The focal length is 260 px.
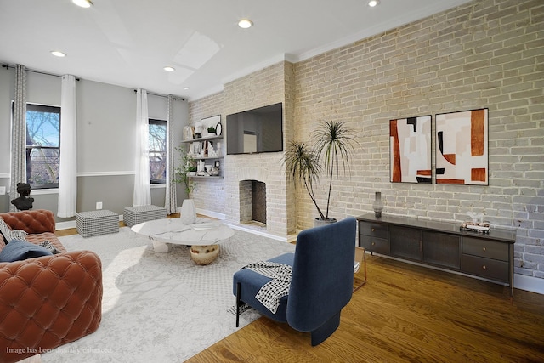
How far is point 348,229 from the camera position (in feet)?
5.60

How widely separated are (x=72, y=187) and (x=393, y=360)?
19.2 feet

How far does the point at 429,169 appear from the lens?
10.2ft

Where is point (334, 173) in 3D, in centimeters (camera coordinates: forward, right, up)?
(400, 95, 12)

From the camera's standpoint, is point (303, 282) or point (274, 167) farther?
point (274, 167)

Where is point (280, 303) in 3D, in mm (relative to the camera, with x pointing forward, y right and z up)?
(1754, 59, -815)

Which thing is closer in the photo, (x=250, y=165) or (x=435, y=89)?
(x=435, y=89)

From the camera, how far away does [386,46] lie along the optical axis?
340cm

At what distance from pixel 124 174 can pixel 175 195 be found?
1255mm

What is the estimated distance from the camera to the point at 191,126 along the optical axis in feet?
22.5

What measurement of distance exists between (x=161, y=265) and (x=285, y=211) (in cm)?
201

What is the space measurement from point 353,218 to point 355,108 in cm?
241

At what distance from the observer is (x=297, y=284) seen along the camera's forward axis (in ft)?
4.91

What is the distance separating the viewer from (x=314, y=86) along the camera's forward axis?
420 centimetres

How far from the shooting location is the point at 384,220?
308 cm

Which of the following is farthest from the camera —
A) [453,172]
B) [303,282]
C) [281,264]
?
[453,172]

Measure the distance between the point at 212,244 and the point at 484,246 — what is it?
2737 millimetres

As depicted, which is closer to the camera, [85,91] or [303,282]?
[303,282]

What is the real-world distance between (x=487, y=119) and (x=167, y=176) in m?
6.12

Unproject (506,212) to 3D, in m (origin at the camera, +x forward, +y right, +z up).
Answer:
(2.65, 2.36, -0.31)

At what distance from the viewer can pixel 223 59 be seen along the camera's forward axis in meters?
4.42

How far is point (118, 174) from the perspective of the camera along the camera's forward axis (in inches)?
230

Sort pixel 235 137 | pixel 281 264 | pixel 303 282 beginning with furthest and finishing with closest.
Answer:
pixel 235 137, pixel 281 264, pixel 303 282
